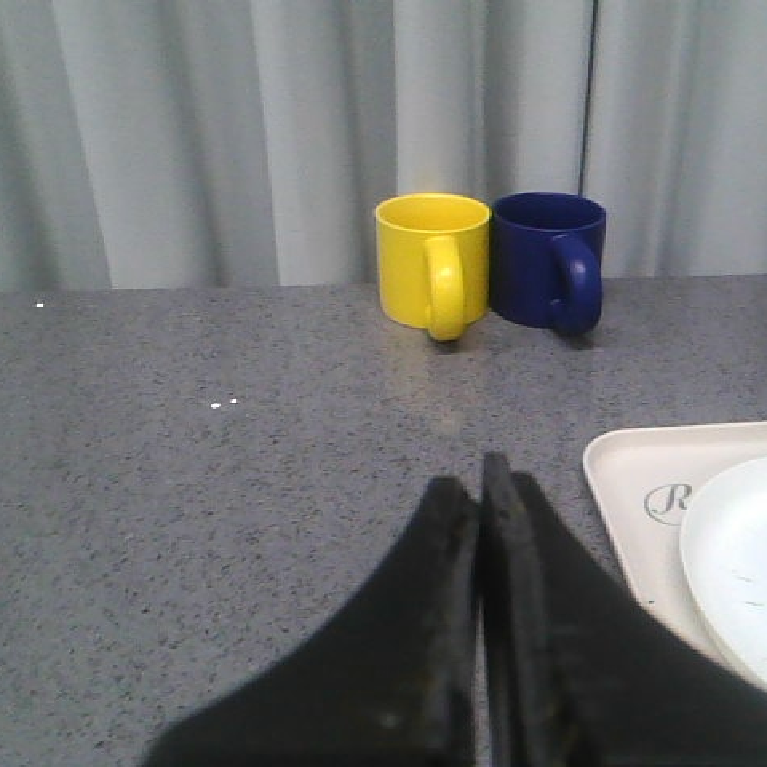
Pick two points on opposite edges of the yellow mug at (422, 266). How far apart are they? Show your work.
True size: about 8.3 cm
Edge pixels: (379, 266), (488, 266)
Size in the image = 488 - 379 = 109 px
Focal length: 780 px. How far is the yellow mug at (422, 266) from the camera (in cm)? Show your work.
Distance = focal length * true size / size in the image = 780 * 8.3 / 109 = 59.4 cm
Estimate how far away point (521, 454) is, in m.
0.462
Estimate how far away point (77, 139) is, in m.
0.620
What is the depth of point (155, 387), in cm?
52.2
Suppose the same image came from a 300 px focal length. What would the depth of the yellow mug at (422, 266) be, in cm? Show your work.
Distance = focal length * true size / size in the image = 300 * 8.3 / 109 = 22.8 cm
